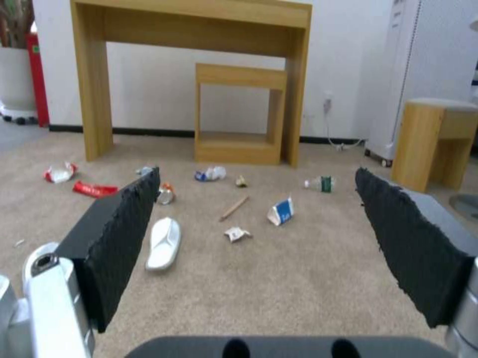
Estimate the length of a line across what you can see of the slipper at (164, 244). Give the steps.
True span ≈ 9.7 cm
Edges: (150, 242), (178, 247)
Span in the image = sqrt((178 - 150)^2 + (247 - 242)^2) = 28 px
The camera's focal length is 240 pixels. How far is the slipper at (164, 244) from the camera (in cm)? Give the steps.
Depth = focal length * true span / span in the image = 240 * 9.7 / 28 = 83.1 cm
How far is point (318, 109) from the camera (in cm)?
223.9
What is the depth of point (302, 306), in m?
0.68
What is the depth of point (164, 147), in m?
1.81
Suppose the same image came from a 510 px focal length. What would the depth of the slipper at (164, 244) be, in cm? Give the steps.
Depth = focal length * true span / span in the image = 510 * 9.7 / 28 = 176.7 cm
